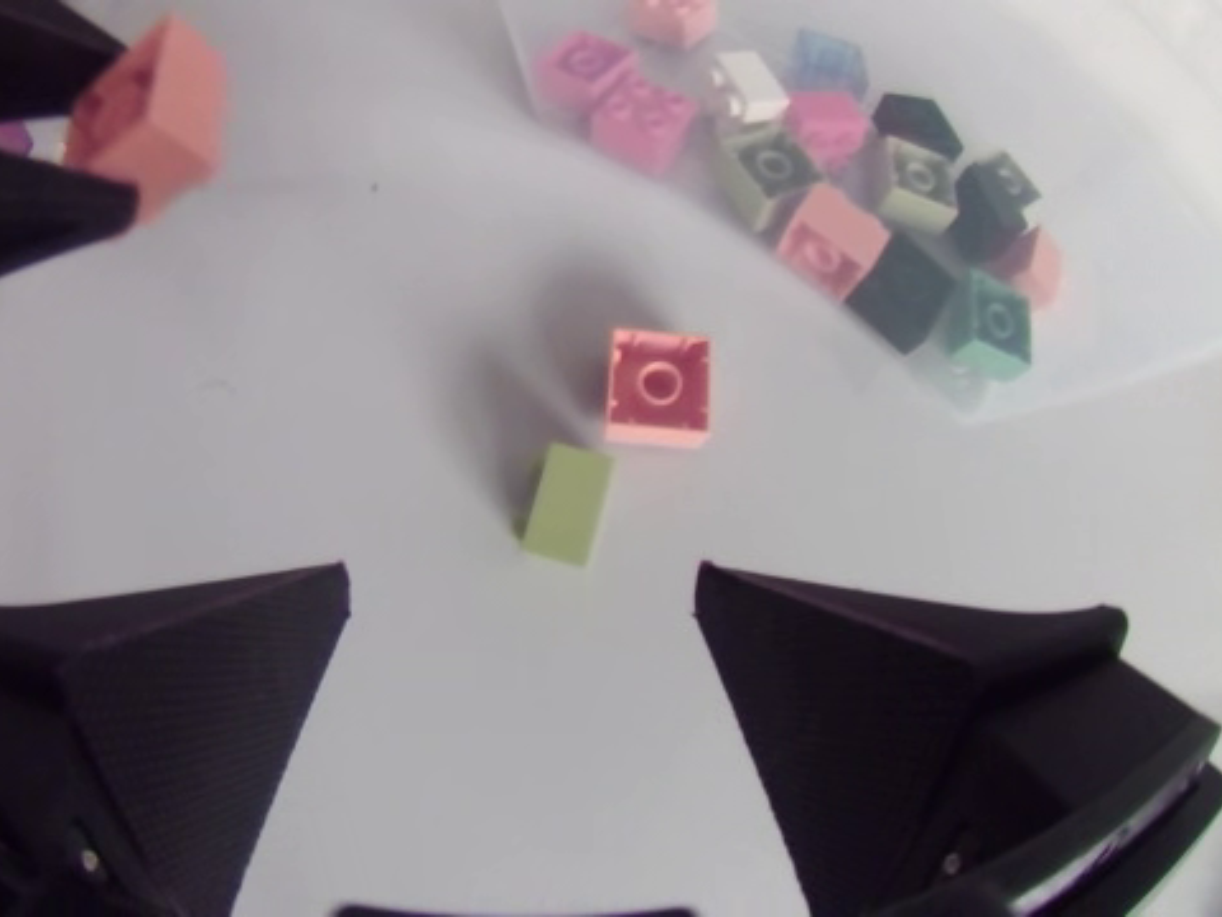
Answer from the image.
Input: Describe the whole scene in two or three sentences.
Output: A black gripper points at a pale surface where a salmon-pink brick and a yellow-green brick lie close together. Beyond them, a translucent container holds a mix of pink, white, black, green, teal and blue bricks. At the upper left, another pair of dark fingers is next to a salmon-coloured brick.
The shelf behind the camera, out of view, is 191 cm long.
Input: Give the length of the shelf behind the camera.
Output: 191 cm
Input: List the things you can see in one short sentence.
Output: Toy bricks in several colours, a translucent container holding some of them, and black gripper fingers are in view.
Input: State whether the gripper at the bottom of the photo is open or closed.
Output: Open
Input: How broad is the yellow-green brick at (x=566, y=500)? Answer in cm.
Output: around 1.8 centimeters
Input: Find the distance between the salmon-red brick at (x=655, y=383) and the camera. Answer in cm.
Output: around 17.4 centimeters
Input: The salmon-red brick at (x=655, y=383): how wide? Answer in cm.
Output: around 3.1 centimeters
